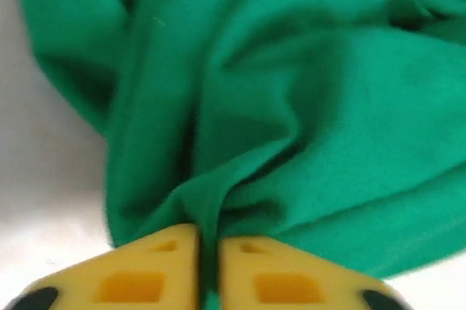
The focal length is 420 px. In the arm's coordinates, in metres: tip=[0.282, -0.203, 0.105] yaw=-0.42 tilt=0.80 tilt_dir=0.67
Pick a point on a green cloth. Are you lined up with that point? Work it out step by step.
Green cloth: pixel (331, 112)
Where the gripper would land if it went straight down: (145, 228)
Gap right in the image ≈ 0.031 m
Gap up in the image ≈ 0.033 m
Image right, in the arm's axes = (cos(yaw), sin(yaw)) = (cos(-0.42), sin(-0.42)) = (0.913, -0.408)
Image up, in the arm's axes = (-sin(yaw), cos(yaw)) = (0.408, 0.913)
Move = gap right × image right + gap up × image up = 0.031 × (0.913, -0.408) + 0.033 × (0.408, 0.913) = (0.042, 0.017) m
New position = tip + move = (0.282, -0.203) + (0.042, 0.017) = (0.324, -0.186) m
Distance to move = √(0.042² + 0.017²) = 0.045 m
Lined up (within 0.02 m)? 0.045 ≥ 0.02, so no
